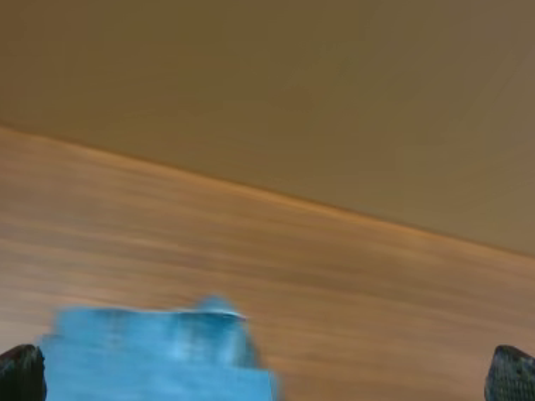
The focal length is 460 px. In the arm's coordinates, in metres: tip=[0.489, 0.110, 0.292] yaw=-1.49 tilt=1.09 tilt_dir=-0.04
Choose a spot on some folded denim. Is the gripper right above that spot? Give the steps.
Folded denim: pixel (163, 380)
Where the gripper would land: below the image
Gap right in the image ~ -0.016 m
Gap up in the image ~ 0.055 m
Image right, in the arm's axes = (cos(yaw), sin(yaw)) = (cos(-1.49), sin(-1.49)) = (0.081, -0.997)
Image up, in the arm's axes = (-sin(yaw), cos(yaw)) = (0.997, 0.081)
Move = gap right * image right + gap up * image up = -0.016 * (0.081, -0.997) + 0.055 * (0.997, 0.081) = (0.054, 0.020) m
Goal = tip + move = (0.489, 0.110) + (0.054, 0.020) = (0.543, 0.130) m
Length of the move = sqrt(0.054**2 + 0.020**2) = 0.058 m
Lined up (within 0.02 m)? 0.058 >= 0.02, so no
